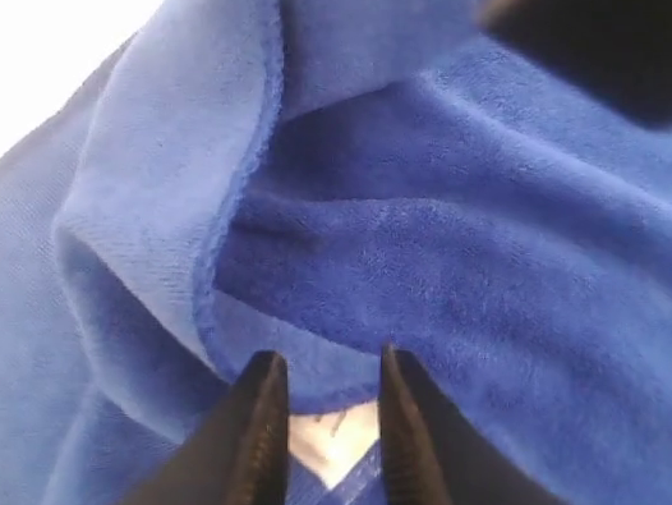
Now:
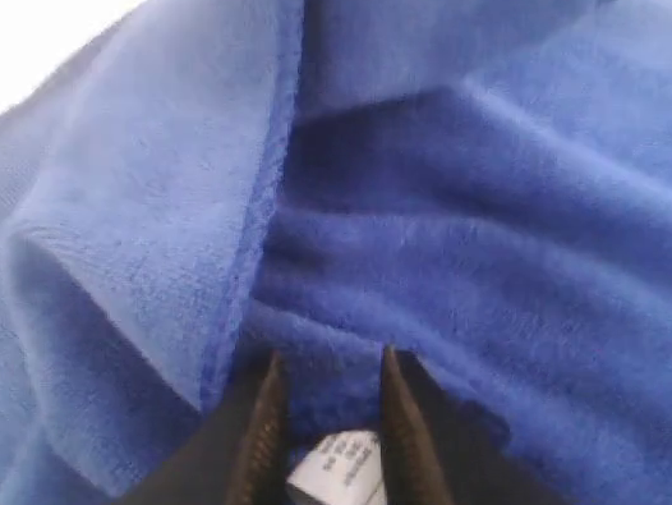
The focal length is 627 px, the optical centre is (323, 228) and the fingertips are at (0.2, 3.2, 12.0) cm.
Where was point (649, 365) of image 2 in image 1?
[575, 312]
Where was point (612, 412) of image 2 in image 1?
[545, 352]
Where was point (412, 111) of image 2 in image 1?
[382, 110]
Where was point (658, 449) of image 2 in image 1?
[581, 379]
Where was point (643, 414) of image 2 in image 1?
[569, 352]
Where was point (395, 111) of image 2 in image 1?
[368, 110]
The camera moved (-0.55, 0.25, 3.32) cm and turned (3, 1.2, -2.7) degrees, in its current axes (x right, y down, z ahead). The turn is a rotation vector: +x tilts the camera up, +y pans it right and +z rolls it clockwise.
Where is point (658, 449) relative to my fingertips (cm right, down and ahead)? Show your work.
Same point in image 1: (581, 379)
Lens distortion: small
Without the rotation = (581, 379) rotated by (-3, -1.2, 2.7) degrees = (561, 425)
Shift in x = 561 - 658 = -97 px
Pixels from centre = 561 - 323 = 238 px
Depth = (focal length × move right - pixels from centre × move ahead) / shift = (627 × (-0.55) - 238 × 3.32) / (-97) = (-344.85 - 790.16) / (-97) = -1135.01 / (-97) = 11.7 cm
Right of the camera = (x - centre x) × depth / focal length = (658 - 323) × 11.7 / 627 = 6.3 cm
Down from the camera = (y - centre y) × depth / focal length = (449 - 228) × 11.7 / 627 = 4.1 cm
From the fingertips = (right, down, depth) - fingertips = (6.3, 4.1, 11.7) - (0.2, 3.2, 12.0) = (6.1, 0.9, -0.3) cm
Would the fingertips close on that exact spot? no
